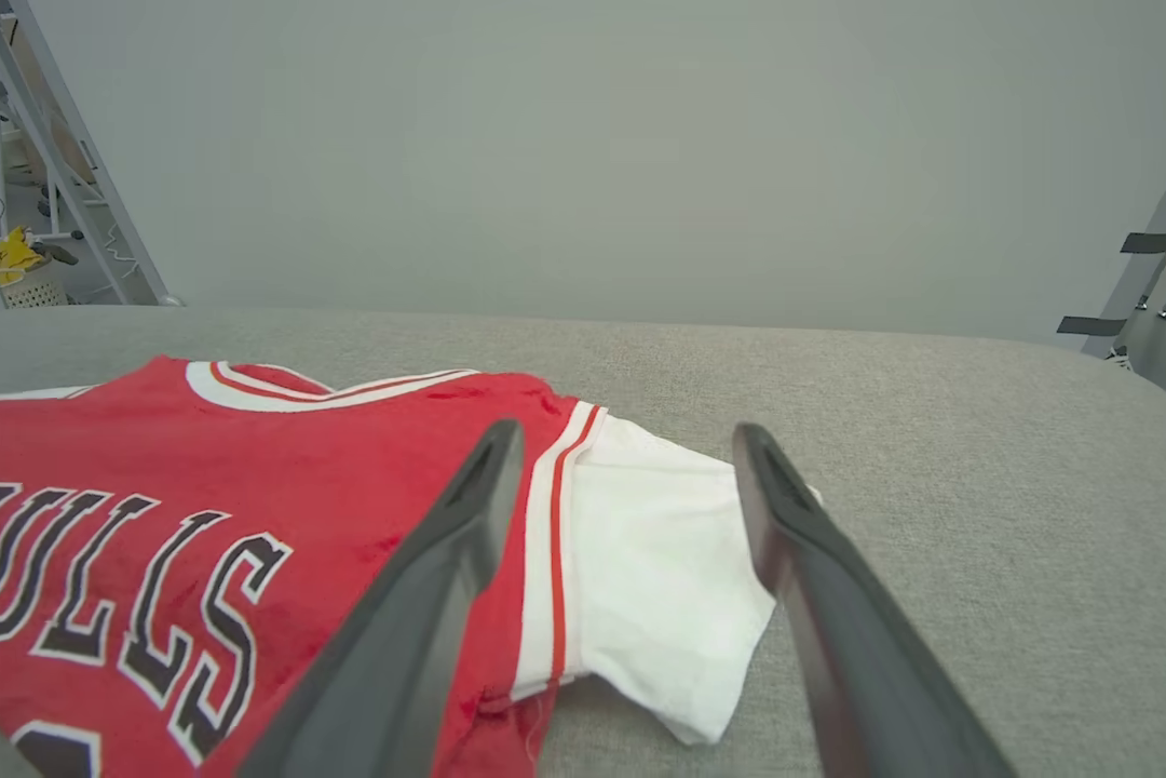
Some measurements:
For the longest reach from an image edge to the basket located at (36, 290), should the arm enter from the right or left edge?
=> right
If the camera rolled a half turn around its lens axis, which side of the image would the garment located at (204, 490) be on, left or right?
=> right
